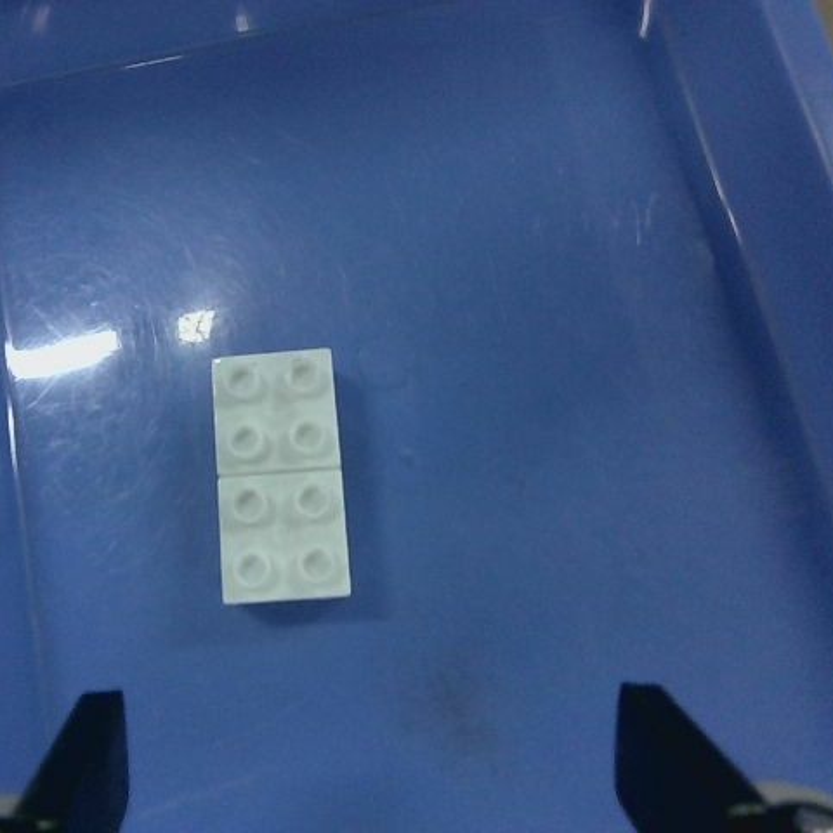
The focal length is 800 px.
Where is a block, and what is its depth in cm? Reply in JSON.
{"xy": [282, 521], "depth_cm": 20.2}
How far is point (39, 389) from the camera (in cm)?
23.3
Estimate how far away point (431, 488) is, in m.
0.222
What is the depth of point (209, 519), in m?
0.223
